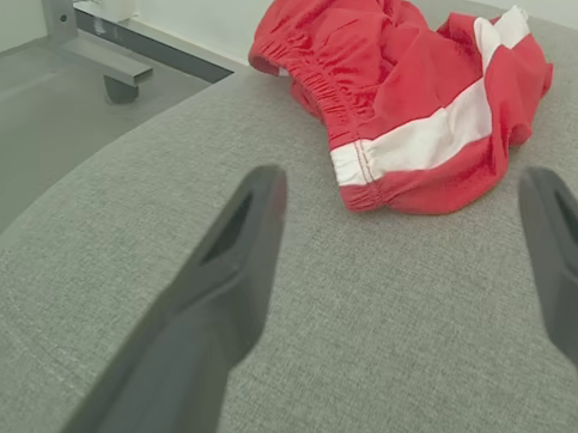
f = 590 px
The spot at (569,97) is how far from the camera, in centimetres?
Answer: 36.7 cm
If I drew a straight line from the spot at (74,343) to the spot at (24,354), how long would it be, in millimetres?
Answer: 21 mm
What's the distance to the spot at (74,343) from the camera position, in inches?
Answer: 10.0 in
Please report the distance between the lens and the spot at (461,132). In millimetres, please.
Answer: 300 mm
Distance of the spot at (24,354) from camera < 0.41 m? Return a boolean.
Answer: true
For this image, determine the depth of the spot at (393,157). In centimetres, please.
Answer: 27.2 cm
